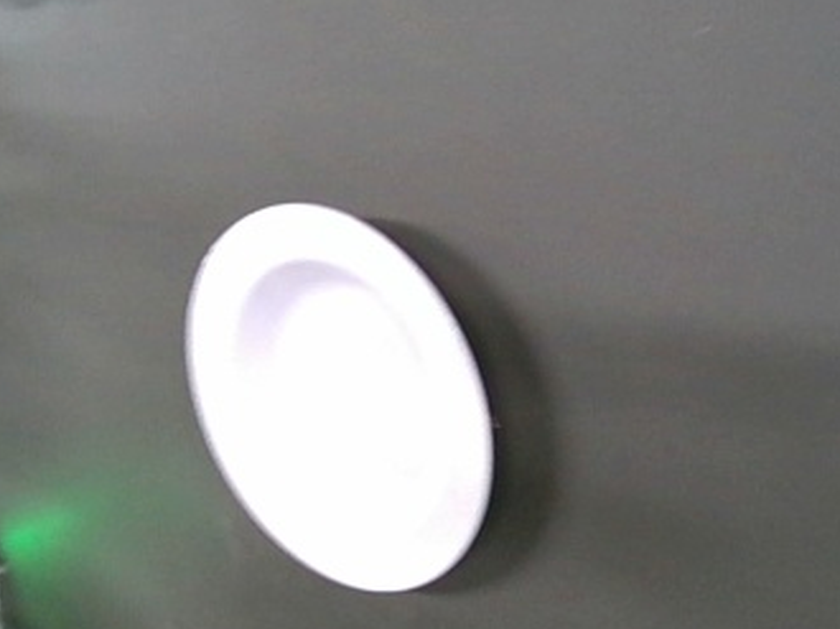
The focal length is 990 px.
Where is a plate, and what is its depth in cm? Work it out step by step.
Position in the image: (332, 370)
Opposite edges: (249, 218), (429, 578)
Apparent size = √((429 - 249)² + (578 - 218)²) = 402 px
Real size ≈ 21.4 cm
Depth = focal length · real size / apparent size = 990 · 21.4 / 402 = 52.7 cm
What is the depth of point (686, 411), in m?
0.45
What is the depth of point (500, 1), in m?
0.44
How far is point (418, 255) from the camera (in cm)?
51.0
